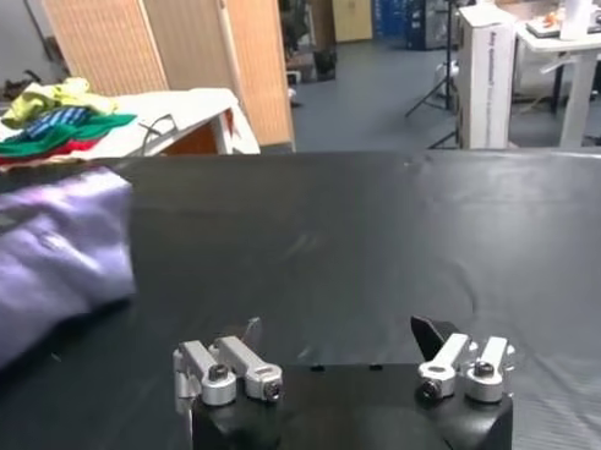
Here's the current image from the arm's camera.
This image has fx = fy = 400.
Q1. Tell me how far into the scene pixel 443,103 sits, measured from the camera. Answer in metres. Digits only.
A1. 3.43

Q2. How much distance separates the camera from pixel 539,137 (metres)? Digits only.
A2. 2.52

Q3. Can you measure pixel 294,261 to pixel 16,275 (metres)? Digits only.
A3. 0.24

Q4. Depth reading at pixel 353,86 (metres)? Digits only.
A4. 4.45

Q5. What's farther from the viewpoint: pixel 153,72 or pixel 16,275?
A5. pixel 153,72

Q6. What is the Euclidean distance between pixel 443,103 and pixel 539,137 (metres)? Digits only.
A6. 1.08

Q7. If I'm looking through this camera, how far away is pixel 94,71 (metres)? Digits only.
A7. 2.37

Q8. camera to pixel 294,261 distance pls
Answer in metres. Digits only.
A8. 0.43

